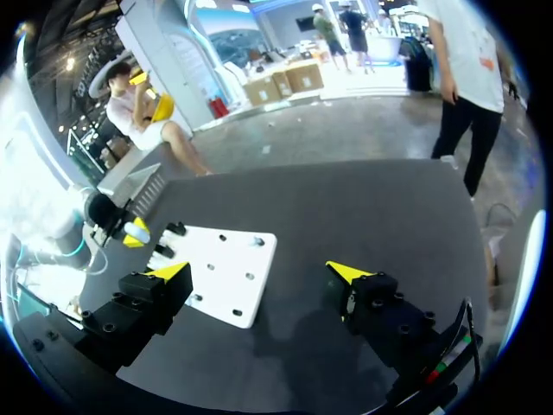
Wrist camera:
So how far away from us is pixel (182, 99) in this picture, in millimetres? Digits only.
2759

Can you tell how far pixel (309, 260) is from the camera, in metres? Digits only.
0.25

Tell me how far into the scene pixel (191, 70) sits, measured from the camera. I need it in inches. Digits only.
100

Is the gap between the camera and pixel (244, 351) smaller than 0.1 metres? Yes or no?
No.

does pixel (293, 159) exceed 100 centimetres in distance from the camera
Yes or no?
Yes.

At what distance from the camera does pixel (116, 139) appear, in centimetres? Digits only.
317

